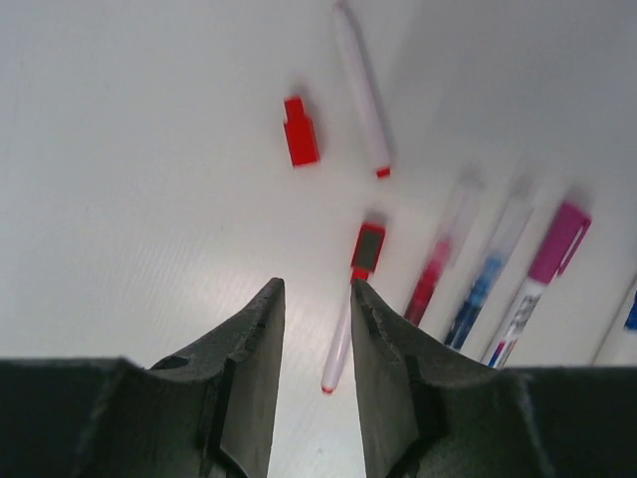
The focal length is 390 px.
Based on this wrist cam shot, is the white pen seen at (345, 35) left of where the TCP is now?
A. Yes
B. No

B

How far must the arm move sideways so the gripper is aligned with the cap seen at (571, 223)?
A. 12.1 centimeters to the left
B. 12.1 centimeters to the right

B

By how much should the gripper move forward to bring its tips level with the cap seen at (571, 223)?
A. 2.2 centimeters
B. 1.2 centimeters
C. 6.9 centimeters
D. 3.9 centimeters

D

Relative to the hand, does the red pen seen at (461, 211) fall on the left or right?
A. right
B. left

A

